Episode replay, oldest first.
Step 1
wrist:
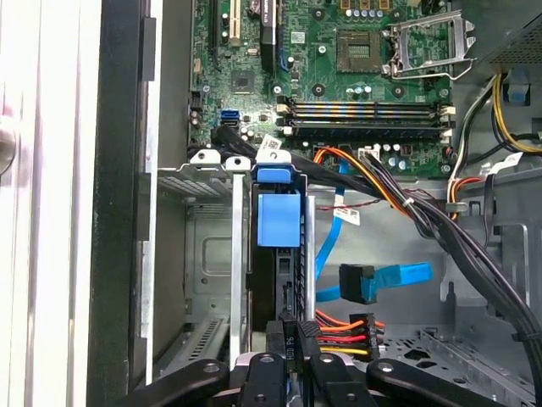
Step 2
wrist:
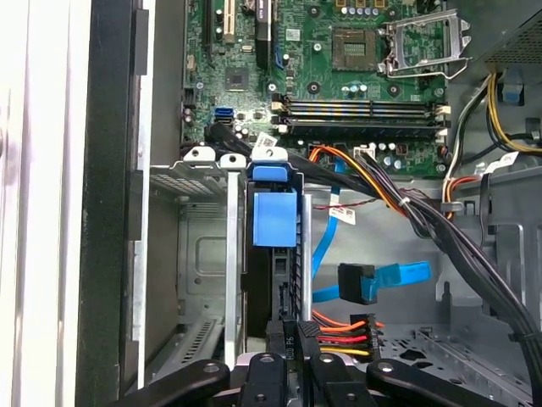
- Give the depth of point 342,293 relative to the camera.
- 21.7 cm
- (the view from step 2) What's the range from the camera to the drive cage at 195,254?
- 31.3 cm
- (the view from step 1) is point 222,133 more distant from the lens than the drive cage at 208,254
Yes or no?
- no
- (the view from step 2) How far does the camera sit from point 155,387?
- 9.7 cm
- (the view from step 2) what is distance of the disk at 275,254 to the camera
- 16.7 cm
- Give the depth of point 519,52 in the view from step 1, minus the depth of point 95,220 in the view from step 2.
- 12.3 cm
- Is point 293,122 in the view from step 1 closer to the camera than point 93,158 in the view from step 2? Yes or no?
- no
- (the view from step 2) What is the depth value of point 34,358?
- 31.2 cm
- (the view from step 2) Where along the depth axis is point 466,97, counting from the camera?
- 32.3 cm
